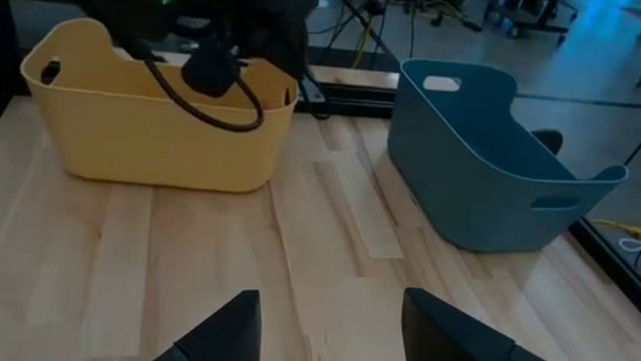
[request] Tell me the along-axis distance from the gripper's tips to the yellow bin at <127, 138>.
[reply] Estimated 14.3 in.
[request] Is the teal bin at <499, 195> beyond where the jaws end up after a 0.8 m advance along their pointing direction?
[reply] No.
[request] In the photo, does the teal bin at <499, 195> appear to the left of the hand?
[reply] No.
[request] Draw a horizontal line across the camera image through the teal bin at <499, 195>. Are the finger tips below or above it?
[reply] The finger tips appear below the teal bin at <499, 195> in the camera image.
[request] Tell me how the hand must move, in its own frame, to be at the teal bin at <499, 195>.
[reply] It's 8.2 in to the right, 2.6 in down and 12.9 in forward in the gripper's frame.
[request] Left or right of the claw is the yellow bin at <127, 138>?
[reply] Pretty sure it's left.
